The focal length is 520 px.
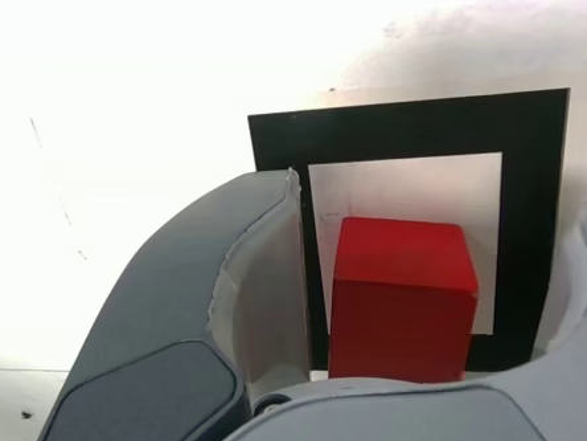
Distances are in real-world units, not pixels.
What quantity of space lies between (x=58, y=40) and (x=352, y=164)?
10.4 centimetres

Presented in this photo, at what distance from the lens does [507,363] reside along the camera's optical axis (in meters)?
0.19

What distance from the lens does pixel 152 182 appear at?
0.18 meters

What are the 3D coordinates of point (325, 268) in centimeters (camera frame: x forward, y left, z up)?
(18.9, -1.2, -1.7)

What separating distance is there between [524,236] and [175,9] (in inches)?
5.25

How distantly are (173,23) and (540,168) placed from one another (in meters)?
0.12

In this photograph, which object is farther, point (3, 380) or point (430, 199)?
point (3, 380)

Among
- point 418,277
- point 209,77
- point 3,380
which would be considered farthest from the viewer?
point 3,380

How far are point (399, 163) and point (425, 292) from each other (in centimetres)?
4.6

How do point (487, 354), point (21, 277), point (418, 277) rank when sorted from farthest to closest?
point (21, 277), point (487, 354), point (418, 277)

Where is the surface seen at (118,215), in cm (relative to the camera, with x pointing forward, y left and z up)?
(19.3, 6.6, 0.2)

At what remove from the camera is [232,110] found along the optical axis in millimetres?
169

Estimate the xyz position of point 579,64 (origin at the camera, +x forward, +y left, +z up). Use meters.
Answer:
(0.146, -0.081, 0.044)

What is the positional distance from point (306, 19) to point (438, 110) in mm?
48

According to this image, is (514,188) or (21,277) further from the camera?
(21,277)

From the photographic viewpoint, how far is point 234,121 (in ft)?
0.56

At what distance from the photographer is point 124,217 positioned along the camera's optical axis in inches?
7.62

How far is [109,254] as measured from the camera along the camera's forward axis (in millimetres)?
202

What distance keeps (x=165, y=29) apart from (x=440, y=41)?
0.08 m

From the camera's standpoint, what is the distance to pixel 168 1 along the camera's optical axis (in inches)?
6.19

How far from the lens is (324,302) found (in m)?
0.20

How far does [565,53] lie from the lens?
0.14 metres

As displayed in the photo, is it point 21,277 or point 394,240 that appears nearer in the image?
point 394,240
